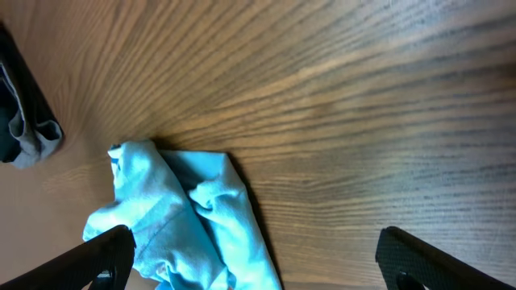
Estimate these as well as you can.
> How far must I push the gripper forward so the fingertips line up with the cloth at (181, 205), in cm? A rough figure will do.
11 cm
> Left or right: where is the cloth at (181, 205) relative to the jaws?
Left
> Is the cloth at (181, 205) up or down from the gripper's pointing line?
Down
